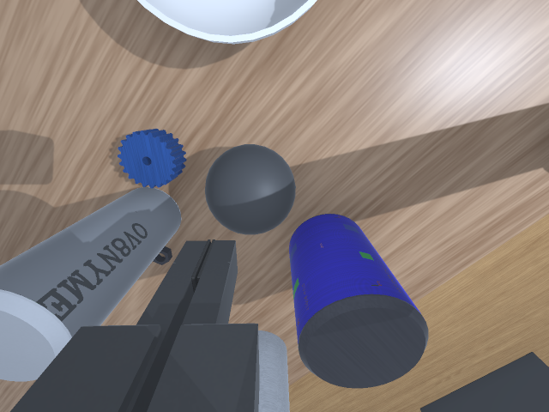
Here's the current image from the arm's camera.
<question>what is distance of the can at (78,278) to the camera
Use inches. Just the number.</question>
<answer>4.3</answer>
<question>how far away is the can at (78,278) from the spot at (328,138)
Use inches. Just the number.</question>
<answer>7.2</answer>
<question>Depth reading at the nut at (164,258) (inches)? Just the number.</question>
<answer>9.3</answer>
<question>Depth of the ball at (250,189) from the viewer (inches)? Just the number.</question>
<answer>5.6</answer>
